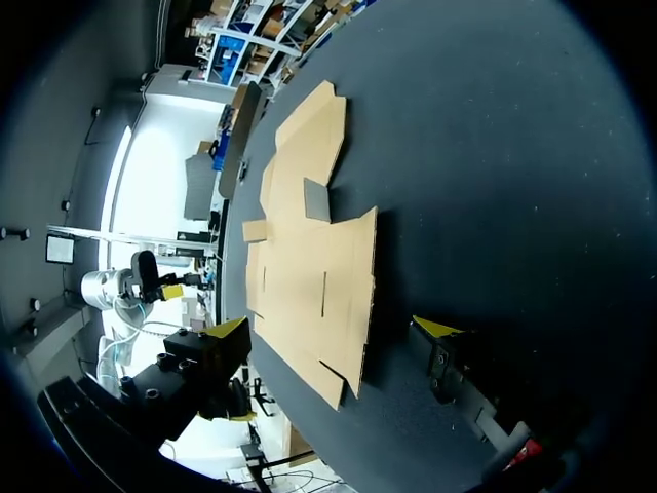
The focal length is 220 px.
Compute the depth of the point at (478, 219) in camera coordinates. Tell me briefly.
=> Maybe 9.7 cm.
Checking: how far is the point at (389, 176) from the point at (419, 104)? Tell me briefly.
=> Best guess: 6.6 cm.
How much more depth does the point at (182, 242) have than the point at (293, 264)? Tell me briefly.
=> Roughly 93.6 cm.
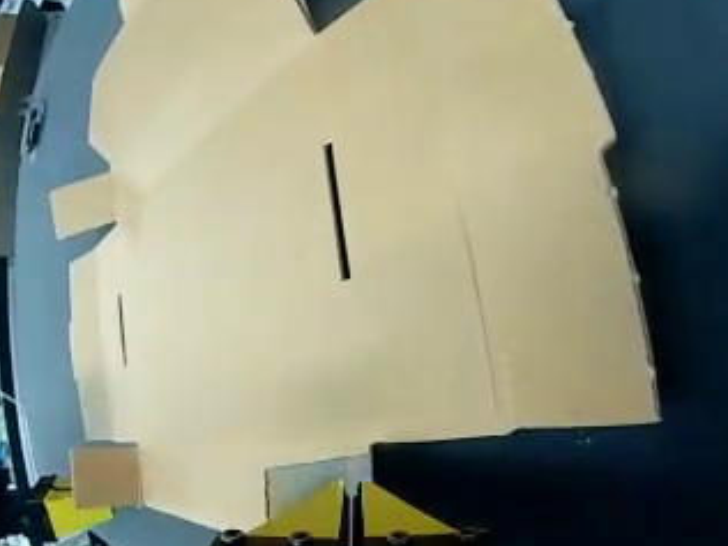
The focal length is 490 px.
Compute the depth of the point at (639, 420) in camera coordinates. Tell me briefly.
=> Maybe 8.2 cm.
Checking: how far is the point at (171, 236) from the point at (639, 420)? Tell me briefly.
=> Best guess: 21.2 cm.
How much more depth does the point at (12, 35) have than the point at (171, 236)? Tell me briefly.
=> Roughly 132.9 cm.
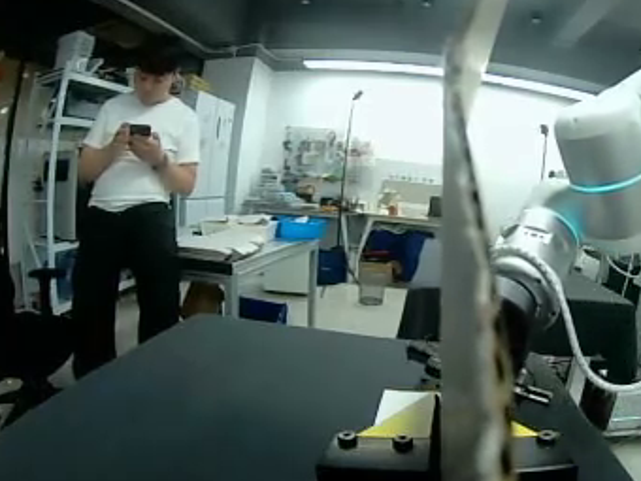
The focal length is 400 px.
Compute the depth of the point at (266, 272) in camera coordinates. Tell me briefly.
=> Maybe 393.9 cm.
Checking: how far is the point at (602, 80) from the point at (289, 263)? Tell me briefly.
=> Best guess: 415.1 cm.
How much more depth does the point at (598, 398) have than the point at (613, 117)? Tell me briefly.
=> Roughly 94.9 cm.
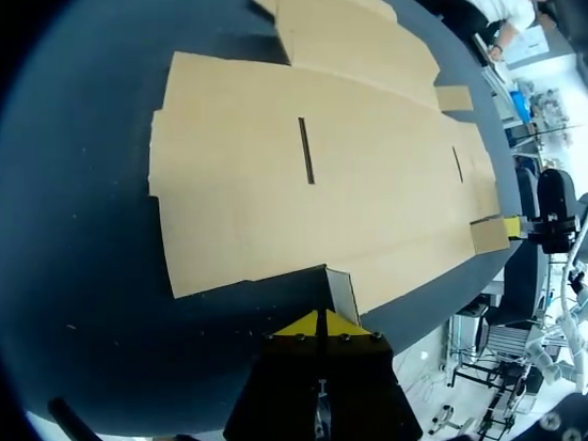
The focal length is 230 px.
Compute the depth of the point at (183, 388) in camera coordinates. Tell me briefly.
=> Maybe 8.7 cm.
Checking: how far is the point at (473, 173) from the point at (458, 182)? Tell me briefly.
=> Best guess: 5.7 cm.
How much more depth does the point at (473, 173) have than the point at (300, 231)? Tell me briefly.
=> Roughly 9.8 cm.
